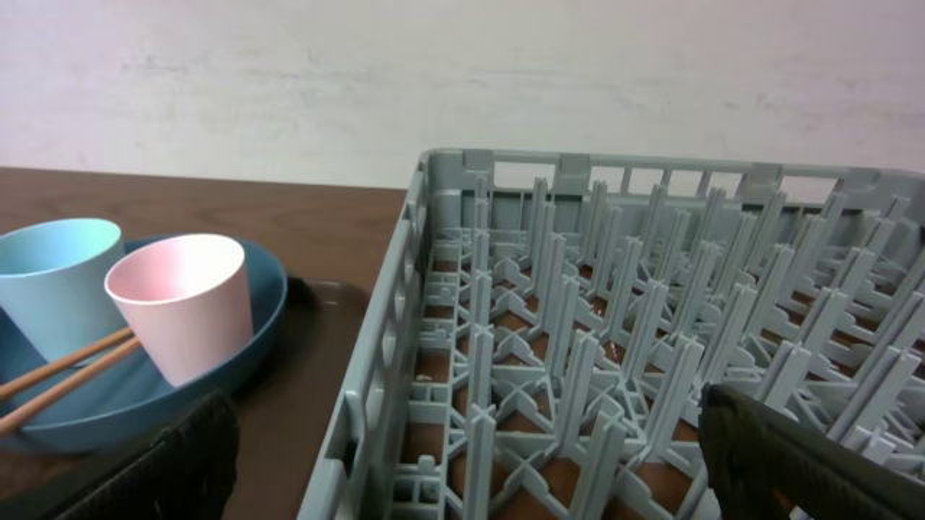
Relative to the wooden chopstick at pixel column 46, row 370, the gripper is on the right.
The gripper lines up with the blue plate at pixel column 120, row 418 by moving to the left.
